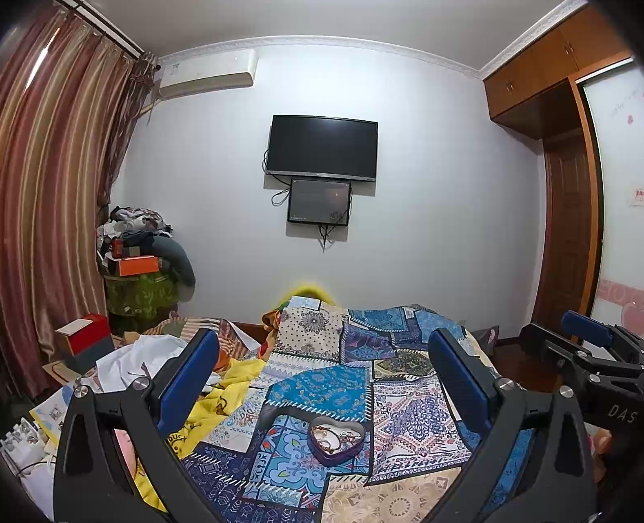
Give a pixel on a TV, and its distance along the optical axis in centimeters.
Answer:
[323, 147], 154.3 centimeters

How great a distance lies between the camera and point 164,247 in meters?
1.412

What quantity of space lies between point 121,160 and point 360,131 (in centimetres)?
197.7

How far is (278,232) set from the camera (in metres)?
1.689

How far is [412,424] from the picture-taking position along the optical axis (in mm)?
358

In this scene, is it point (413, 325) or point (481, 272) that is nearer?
point (413, 325)

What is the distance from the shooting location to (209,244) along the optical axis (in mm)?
1693

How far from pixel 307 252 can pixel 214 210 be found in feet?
2.422

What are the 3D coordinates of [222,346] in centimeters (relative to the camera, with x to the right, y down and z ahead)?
(-45.3, 38.6, 103.5)

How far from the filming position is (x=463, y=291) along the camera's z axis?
1754 millimetres

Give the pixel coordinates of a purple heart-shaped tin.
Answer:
(336, 441)

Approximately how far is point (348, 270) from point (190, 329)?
1086 mm

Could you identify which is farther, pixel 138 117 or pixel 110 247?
pixel 138 117

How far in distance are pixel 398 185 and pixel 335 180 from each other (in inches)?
17.60

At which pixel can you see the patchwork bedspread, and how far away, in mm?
(405, 413), 417 mm

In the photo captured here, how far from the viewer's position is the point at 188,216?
1.662m

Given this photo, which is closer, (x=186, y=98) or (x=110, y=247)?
(x=110, y=247)

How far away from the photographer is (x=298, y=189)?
1.576 metres

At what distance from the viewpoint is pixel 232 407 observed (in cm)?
49.4

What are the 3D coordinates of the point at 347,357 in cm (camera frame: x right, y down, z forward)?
(8.6, 32.4, 79.6)

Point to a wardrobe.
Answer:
(568, 200)
